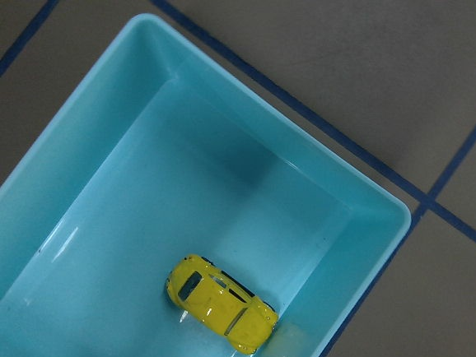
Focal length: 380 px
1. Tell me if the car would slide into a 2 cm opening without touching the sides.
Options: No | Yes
No
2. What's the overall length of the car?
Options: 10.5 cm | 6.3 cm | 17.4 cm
10.5 cm
